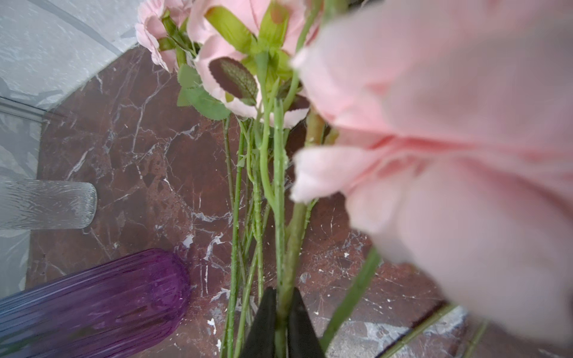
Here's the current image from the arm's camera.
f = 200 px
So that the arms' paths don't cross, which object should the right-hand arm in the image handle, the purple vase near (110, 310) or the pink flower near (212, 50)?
The pink flower
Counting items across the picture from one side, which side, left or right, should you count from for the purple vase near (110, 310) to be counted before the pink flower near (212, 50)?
Left
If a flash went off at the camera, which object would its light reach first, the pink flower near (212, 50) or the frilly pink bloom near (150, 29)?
The pink flower
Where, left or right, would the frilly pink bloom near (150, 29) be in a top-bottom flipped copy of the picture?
Left
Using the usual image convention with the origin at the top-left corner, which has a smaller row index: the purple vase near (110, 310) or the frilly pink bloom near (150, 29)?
The frilly pink bloom
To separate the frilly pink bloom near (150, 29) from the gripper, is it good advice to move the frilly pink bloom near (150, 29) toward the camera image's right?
No
